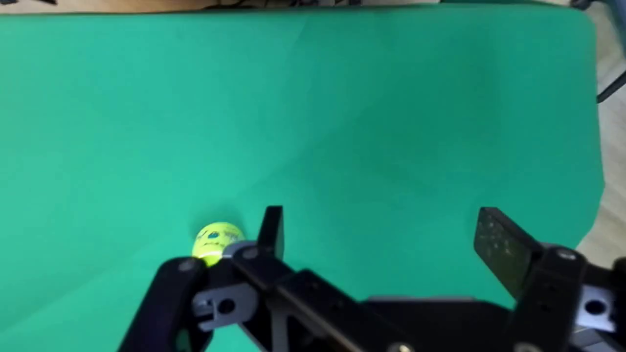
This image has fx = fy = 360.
Query: Estimate the distance from the camera to the mug near (215, 239). Tell me briefly.
Result: Approximately 21.2 inches.
Query: How much distance separates the camera from the spot at (357, 112)? Answer in a sentence.
Result: The camera is 22.7 inches from the spot at (357, 112).
Query: Compare the spot at (132, 117) with the table near (391, 122): which one is closer to the camera? Tell me briefly.
Result: The spot at (132, 117), I think.
Query: How far does the spot at (364, 271) lie from the point of view of this shot? Tell me briefly.
Result: Roughly 27.0 inches from the viewpoint.
Query: So how far away from us is the spot at (119, 106) in this picture? Answer in a sentence.
Result: The depth is 19.9 inches.
